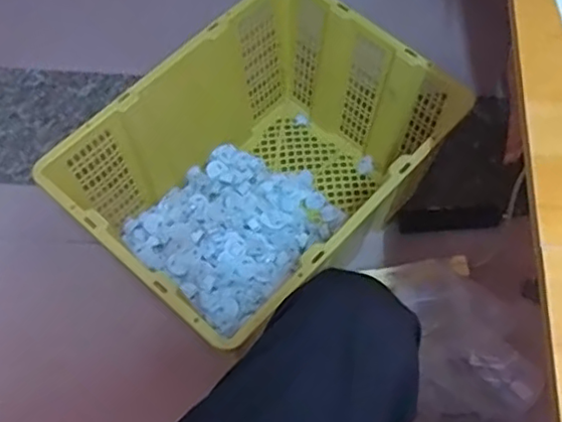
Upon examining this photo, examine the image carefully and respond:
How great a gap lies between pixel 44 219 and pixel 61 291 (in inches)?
4.92

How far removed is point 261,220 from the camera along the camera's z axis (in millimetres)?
988

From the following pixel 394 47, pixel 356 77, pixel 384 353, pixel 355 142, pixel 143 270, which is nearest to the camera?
pixel 384 353

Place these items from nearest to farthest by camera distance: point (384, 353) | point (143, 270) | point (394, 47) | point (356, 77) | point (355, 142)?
point (384, 353) → point (143, 270) → point (394, 47) → point (356, 77) → point (355, 142)

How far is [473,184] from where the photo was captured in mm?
1048

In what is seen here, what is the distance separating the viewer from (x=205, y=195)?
1028 mm

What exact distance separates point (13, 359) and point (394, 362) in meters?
0.718

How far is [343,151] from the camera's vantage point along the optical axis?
1108mm

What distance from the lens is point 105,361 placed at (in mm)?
953

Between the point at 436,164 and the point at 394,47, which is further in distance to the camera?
the point at 436,164

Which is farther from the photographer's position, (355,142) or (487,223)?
(355,142)

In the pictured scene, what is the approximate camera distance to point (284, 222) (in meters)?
1.000

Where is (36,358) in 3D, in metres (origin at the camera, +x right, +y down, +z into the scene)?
(-0.372, 0.225, 0.967)

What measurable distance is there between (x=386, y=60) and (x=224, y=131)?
0.294 m

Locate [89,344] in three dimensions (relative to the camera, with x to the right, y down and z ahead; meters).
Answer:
(-0.290, 0.204, 0.964)

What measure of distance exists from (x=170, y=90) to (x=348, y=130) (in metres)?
0.331

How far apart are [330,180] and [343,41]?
22.6cm

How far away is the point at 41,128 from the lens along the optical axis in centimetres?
114.7

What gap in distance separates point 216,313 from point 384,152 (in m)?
0.373

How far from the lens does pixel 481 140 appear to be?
3.551ft

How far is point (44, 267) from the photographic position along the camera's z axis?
1.020 metres

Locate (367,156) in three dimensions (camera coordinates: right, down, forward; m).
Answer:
(0.144, -0.088, 1.066)
